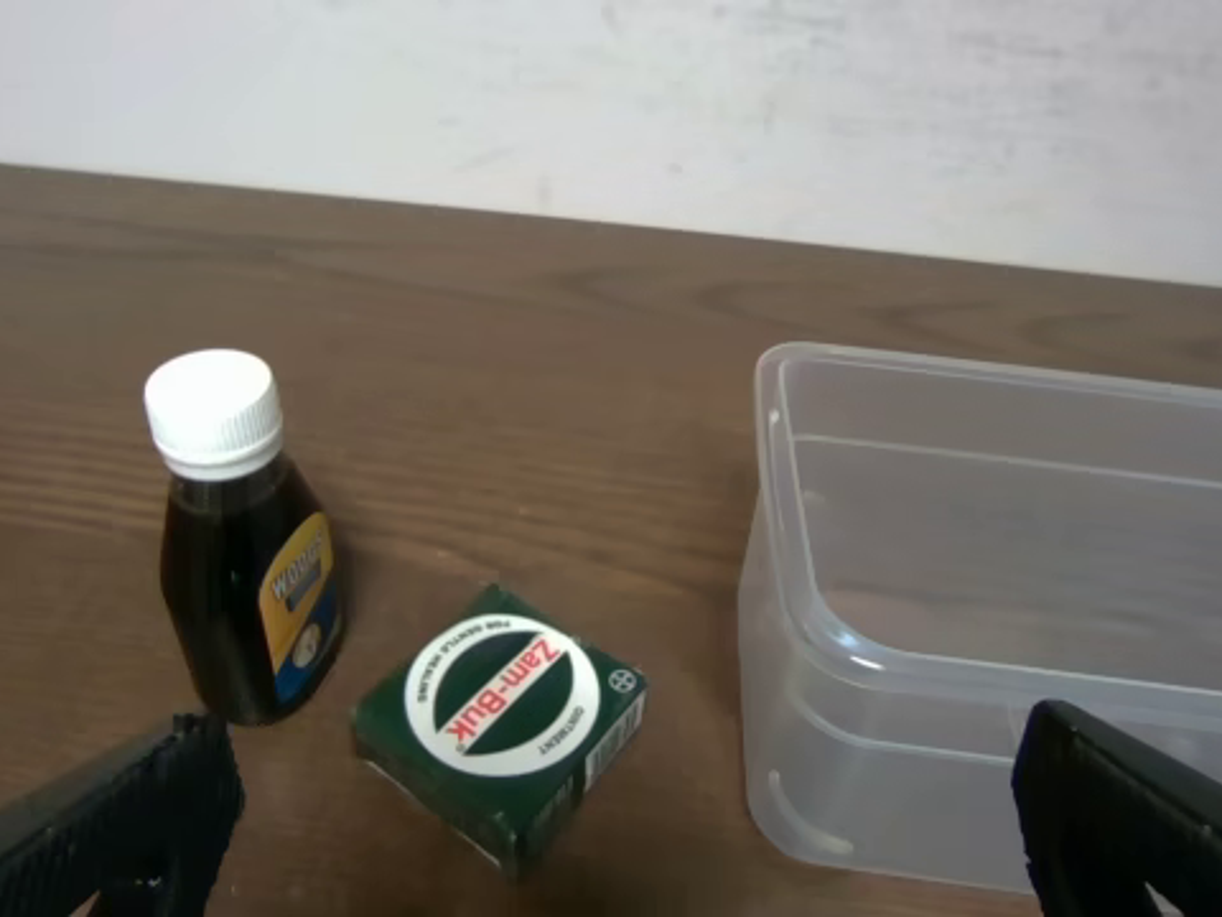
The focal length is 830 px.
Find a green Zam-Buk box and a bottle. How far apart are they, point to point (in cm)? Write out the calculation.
Green Zam-Buk box: pixel (495, 724), depth ≈ 23.1 cm
Bottle: pixel (253, 582), depth ≈ 22.0 cm
Difference across the image ≈ 7.5 cm
Depth difference = 23.1 - 22.0 = 1.1 cm
Total distance = √(difference across the image² + depth difference²) = √(7.5² + 1.1²) = 7.6 cm
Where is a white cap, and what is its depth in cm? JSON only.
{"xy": [207, 393], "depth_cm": 20.1}
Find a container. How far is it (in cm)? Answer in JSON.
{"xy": [1118, 546], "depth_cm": 31.5}
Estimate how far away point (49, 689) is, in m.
0.255
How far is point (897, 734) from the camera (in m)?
0.198
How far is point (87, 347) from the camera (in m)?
0.408
